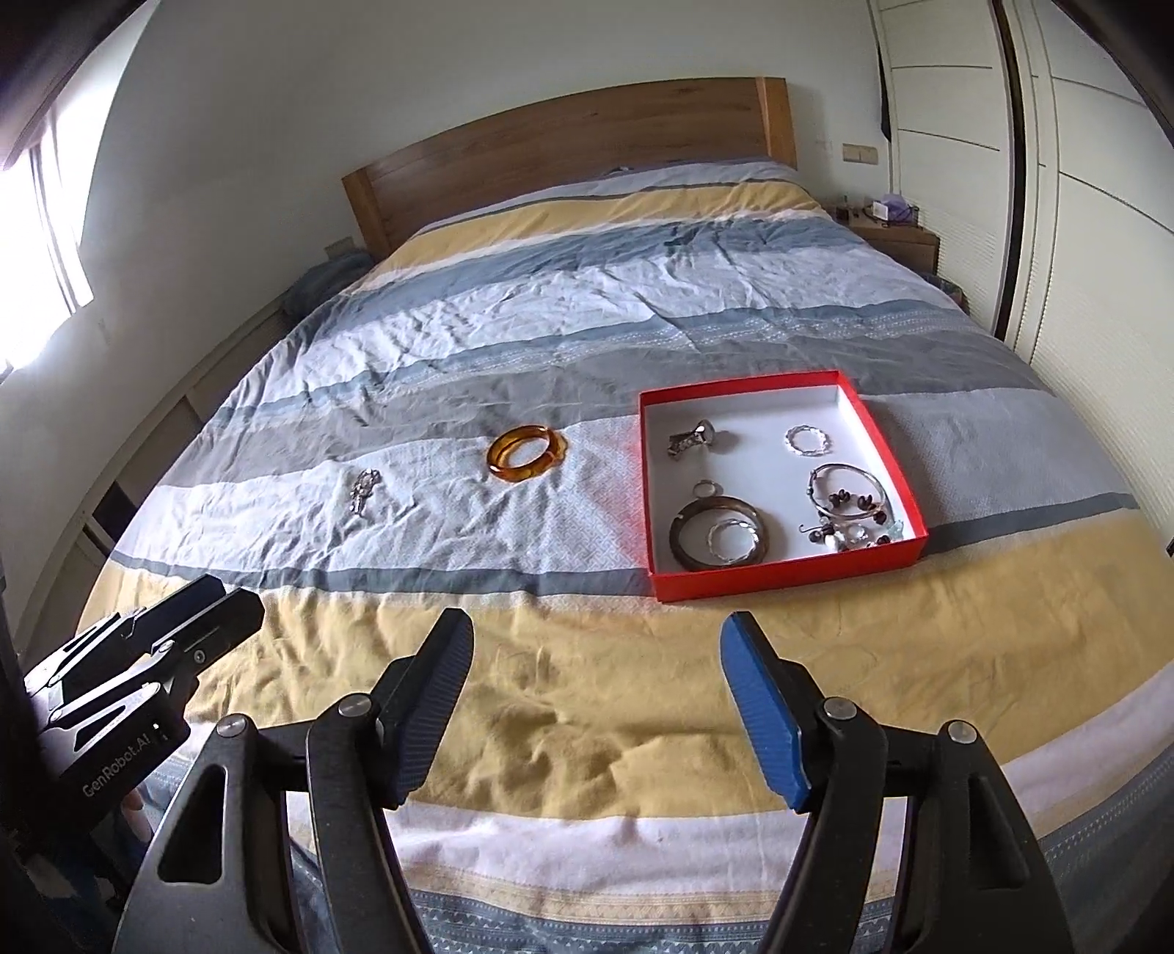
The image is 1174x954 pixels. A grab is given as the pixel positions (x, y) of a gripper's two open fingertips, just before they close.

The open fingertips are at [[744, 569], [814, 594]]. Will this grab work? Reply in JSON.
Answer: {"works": false, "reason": "slips"}

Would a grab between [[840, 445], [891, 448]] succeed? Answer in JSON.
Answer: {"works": true}

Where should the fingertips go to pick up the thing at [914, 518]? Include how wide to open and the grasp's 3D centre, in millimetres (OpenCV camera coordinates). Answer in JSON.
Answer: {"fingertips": [[768, 613], [787, 552]], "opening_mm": 53, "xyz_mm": [124, 56, 289]}

